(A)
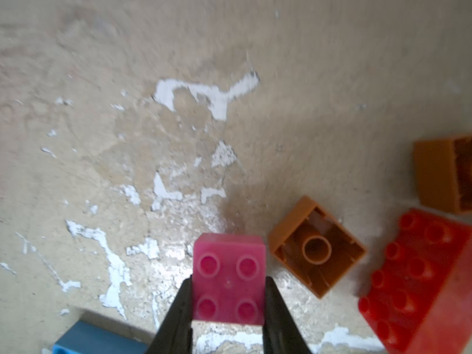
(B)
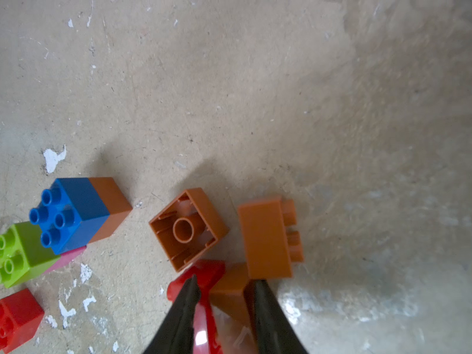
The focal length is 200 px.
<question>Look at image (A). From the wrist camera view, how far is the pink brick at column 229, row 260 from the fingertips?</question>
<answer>2 centimetres</answer>
